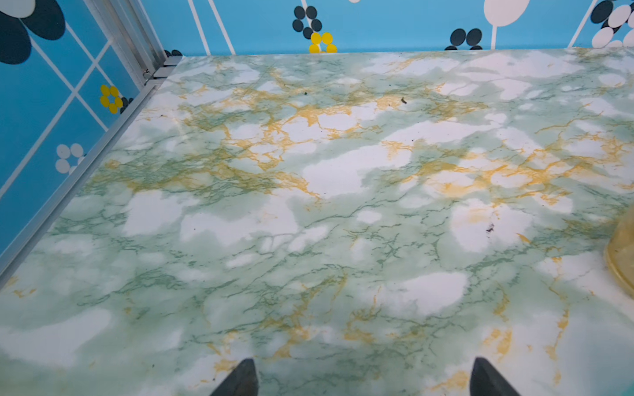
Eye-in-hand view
In terms of distance to the camera, between the point at (145, 152) and the point at (385, 46) the larger belongs to the point at (385, 46).
distance from the point at (422, 165) to the point at (465, 79) is roughly 139 mm
The point at (297, 277) and the point at (145, 152) are 192 mm apart.
Looking through the camera, the point at (465, 79) is about 305 mm away.
By my estimate, the point at (502, 8) is 347 mm from the camera.
By my estimate, the point at (499, 379) is 74 mm from the camera.
